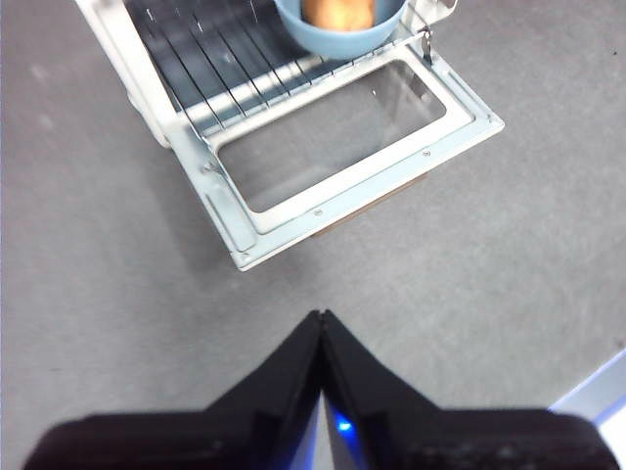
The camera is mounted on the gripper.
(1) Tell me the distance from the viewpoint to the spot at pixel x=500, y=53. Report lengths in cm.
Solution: 52.9
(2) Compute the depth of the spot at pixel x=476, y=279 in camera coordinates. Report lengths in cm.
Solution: 42.4
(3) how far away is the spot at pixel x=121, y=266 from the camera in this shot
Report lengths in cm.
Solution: 42.5
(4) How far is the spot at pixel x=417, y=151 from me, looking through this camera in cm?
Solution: 42.5
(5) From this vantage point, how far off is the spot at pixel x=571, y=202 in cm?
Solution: 45.5
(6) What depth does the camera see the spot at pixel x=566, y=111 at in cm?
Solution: 49.7
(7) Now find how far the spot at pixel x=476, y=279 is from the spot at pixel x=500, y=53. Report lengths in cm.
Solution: 28.5
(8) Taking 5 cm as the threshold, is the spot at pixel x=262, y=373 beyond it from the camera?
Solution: yes
